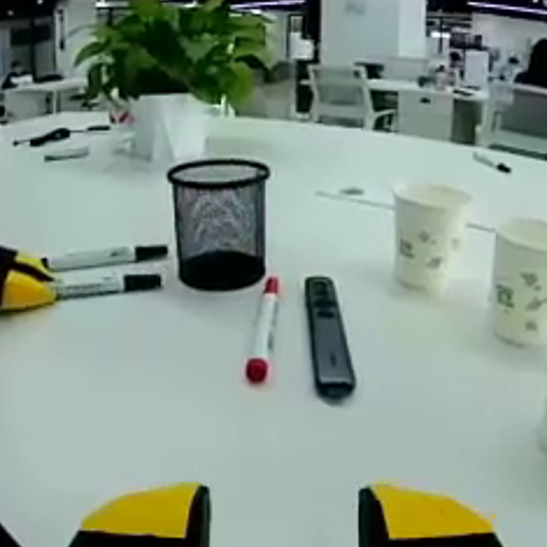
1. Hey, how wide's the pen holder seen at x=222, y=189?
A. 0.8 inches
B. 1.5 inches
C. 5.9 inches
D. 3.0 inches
D
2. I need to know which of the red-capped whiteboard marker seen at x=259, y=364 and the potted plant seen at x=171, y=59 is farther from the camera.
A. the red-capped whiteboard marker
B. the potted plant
B
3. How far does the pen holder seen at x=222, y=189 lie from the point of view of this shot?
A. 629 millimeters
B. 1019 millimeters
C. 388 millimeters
C
